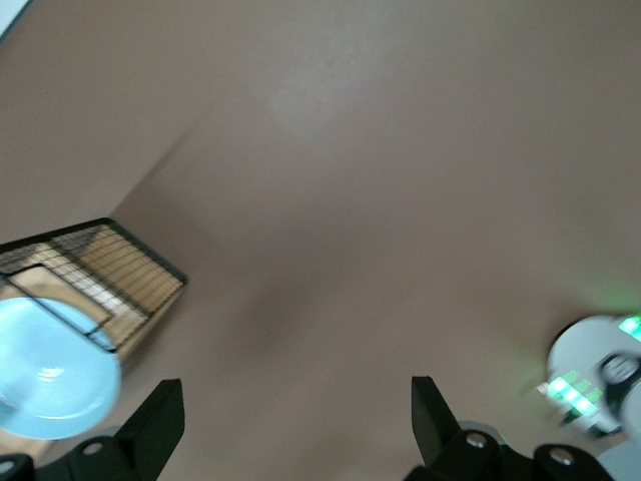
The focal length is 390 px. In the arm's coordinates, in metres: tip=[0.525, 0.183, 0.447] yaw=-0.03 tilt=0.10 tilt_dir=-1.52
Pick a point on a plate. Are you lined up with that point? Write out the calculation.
Plate: at (58, 380)
Spot straight below the gripper: (310, 218)
Offset right in the image: about -0.305 m
Offset up in the image: about -0.163 m
Image right, in the arm's axes = (cos(yaw), sin(yaw)) = (cos(-0.03), sin(-0.03)) = (1.000, -0.030)
Image up, in the arm's axes = (-sin(yaw), cos(yaw)) = (0.030, 1.000)
Move = offset right * image right + offset up * image up = -0.305 * (1.000, -0.030) + (-0.163) * (0.030, 1.000) = (-0.310, -0.154) m
Goal = tip + move = (0.525, 0.183) + (-0.310, -0.154) = (0.215, 0.029) m
Distance to move = sqrt((-0.310)^2 + (-0.154)^2) = 0.346 m
Lined up (within 0.02 m)? 0.346 >= 0.02, so no
